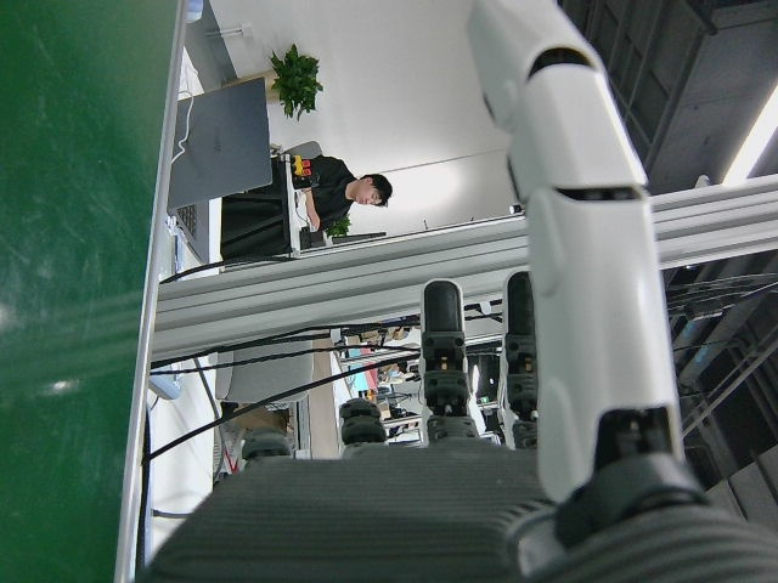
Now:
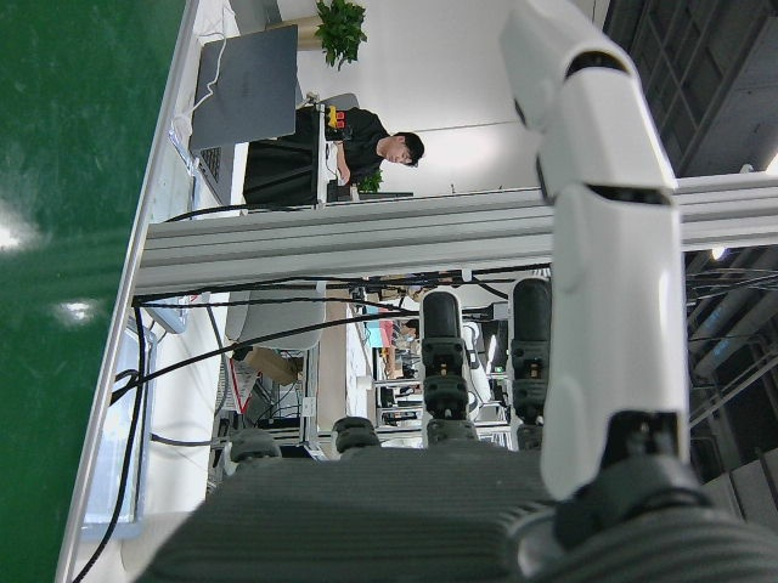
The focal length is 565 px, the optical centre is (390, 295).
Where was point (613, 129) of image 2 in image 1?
moved
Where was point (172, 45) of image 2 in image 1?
[162, 100]
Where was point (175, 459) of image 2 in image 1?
hidden
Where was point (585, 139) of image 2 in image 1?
moved
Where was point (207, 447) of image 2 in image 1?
hidden
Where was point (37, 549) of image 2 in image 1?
out of view
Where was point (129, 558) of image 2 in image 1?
out of view
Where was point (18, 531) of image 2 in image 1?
out of view
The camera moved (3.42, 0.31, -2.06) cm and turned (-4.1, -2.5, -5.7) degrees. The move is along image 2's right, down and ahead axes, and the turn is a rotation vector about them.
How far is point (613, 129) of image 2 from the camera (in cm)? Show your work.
In image 1: it moved, so can't triangulate
Estimated depth: about 16.4 cm
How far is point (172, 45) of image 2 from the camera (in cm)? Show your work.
In image 1: (162, 100)
Lens distortion: small
Corrected for the turn = (162, 100) rotated by (4.1, 2.5, 5.7) degrees = (207, 36)
Parallax in x = 207 - 172 = 35 px
Pixels from centre = 207 - 390 = -183 px
Depth = (focal length * move right - pixels from centre * move ahead) / parallax = (565 * 3.42 - (-183) * (-2.06)) / 35 = (1932.3 - 376.98) / 35 = 1555.32 / 35 = 44.4 cm
